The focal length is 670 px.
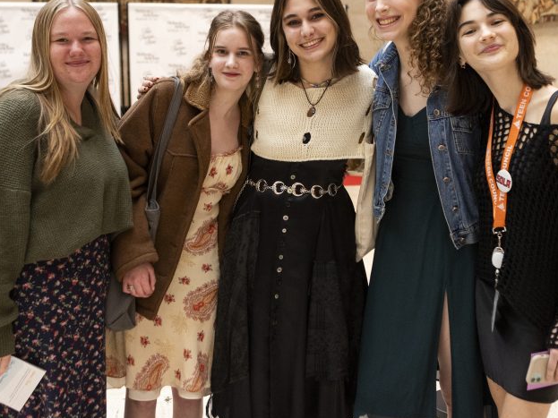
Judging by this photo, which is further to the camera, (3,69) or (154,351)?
(3,69)

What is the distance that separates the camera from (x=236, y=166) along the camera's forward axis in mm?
2721

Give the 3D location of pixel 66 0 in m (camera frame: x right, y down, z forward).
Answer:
(-0.73, -0.72, 2.26)

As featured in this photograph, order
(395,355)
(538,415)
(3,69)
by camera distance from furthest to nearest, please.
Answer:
(3,69)
(395,355)
(538,415)

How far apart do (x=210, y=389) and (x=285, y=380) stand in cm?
34

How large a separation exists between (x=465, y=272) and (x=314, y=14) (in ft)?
3.71

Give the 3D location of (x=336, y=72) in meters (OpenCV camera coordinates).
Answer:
(0.24, -0.56, 2.71)

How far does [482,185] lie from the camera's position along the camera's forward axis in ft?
7.51

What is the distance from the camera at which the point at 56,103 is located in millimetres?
2205

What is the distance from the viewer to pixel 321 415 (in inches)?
108

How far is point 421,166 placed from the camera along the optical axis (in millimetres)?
2463

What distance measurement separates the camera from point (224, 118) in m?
2.73

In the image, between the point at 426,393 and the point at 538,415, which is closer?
the point at 538,415

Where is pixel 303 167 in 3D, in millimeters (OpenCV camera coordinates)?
(96, -165, 2647)

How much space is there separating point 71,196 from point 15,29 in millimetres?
10016

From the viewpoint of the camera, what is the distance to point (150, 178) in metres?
2.62

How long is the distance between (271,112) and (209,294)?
0.80 meters

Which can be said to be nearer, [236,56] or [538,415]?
[538,415]

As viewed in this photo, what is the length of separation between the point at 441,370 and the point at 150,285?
1.17 metres

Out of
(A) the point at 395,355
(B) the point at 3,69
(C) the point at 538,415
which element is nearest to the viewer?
(C) the point at 538,415

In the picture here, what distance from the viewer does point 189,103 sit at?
264cm

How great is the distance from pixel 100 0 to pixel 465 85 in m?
11.3

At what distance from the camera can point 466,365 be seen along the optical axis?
96.9 inches
